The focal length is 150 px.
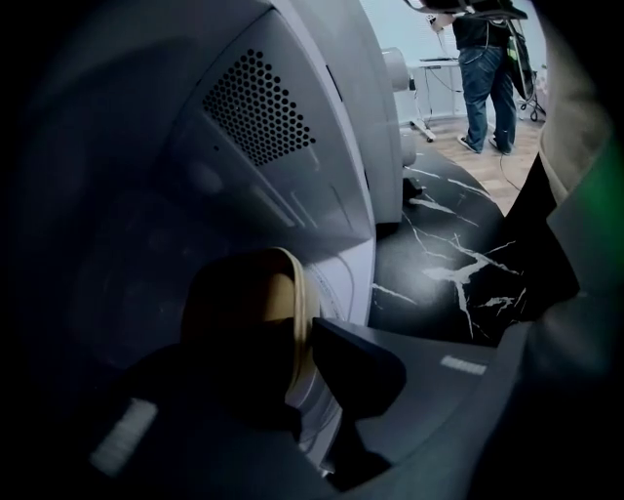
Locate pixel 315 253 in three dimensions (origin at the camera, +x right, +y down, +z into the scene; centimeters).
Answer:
(0.5, 0.6, 16.2)

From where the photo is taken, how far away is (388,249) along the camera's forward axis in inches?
6.93

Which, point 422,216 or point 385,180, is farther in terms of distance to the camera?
point 422,216

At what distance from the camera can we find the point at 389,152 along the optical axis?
0.10 metres

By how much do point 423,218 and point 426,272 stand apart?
7.8 cm

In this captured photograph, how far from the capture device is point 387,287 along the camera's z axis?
15.8 cm

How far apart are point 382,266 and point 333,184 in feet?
0.41

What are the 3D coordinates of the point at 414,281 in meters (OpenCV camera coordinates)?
(0.120, 0.039, 0.146)

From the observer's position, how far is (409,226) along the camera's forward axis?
0.18m

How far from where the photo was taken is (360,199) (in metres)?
0.10

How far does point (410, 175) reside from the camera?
208 mm

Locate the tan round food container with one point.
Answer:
[249, 298]

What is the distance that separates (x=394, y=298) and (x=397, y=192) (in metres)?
0.12

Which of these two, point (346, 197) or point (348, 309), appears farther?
point (348, 309)

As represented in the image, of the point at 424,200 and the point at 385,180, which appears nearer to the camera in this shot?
the point at 385,180

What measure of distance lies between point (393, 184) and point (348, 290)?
0.11 m

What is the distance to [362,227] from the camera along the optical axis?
0.13m

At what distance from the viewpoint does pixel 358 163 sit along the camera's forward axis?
0.302 feet
